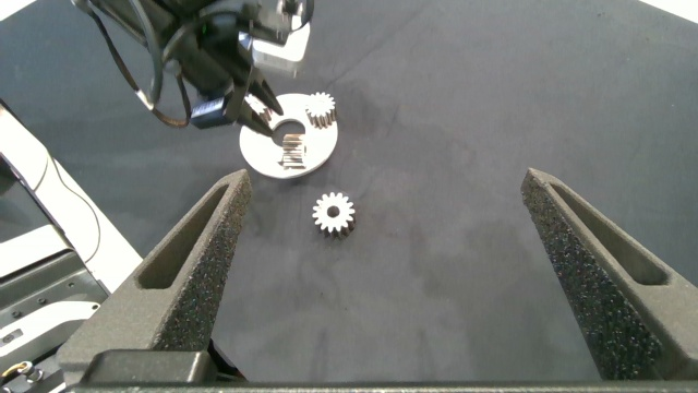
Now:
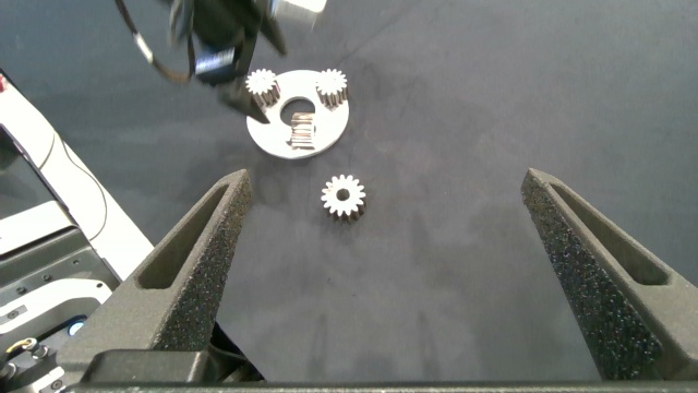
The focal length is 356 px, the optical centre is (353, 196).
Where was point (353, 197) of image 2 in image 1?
[343, 213]
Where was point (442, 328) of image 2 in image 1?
[432, 338]
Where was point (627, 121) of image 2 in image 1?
[600, 136]
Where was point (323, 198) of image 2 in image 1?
[314, 215]
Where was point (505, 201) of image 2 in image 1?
[489, 214]
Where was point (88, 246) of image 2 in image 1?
[84, 268]
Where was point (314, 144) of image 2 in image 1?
[305, 164]
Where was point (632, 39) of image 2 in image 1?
[601, 60]
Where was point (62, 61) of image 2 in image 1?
[60, 89]
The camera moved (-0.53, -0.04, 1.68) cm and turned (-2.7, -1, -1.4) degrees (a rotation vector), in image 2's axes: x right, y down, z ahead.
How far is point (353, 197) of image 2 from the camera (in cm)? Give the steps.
Same point in image 1: (343, 213)
Lens distortion: small
Without the rotation = (343, 213) rotated by (2.7, 1, 1.4) degrees = (349, 196)
Parallax in x = 349 - 353 = -4 px, too small to triangulate
Depth by eye ≈ 41.5 cm
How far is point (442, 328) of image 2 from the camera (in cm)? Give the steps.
Same point in image 1: (432, 338)
Lens distortion: small
Without the rotation = (432, 338) rotated by (2.7, 1, 1.4) degrees = (434, 321)
Parallax in x = 434 - 442 = -8 px, too small to triangulate
Depth by eye ≈ 37.3 cm
